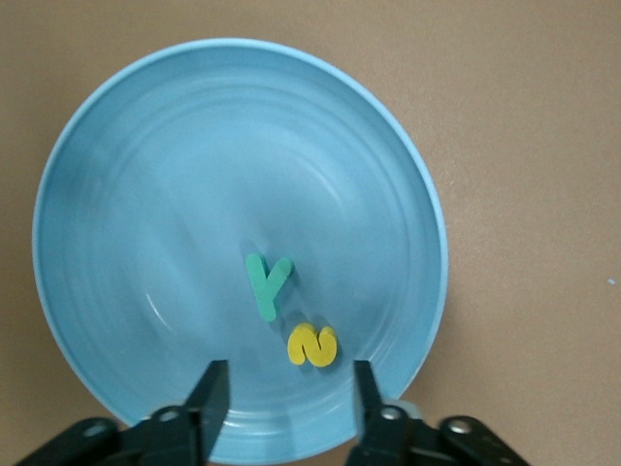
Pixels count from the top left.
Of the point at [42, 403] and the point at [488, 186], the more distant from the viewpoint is the point at [42, 403].
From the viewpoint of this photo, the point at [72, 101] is 200mm away.
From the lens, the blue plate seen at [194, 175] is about 187mm away.
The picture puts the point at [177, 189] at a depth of 190mm.
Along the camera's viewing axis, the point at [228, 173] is 186mm out.
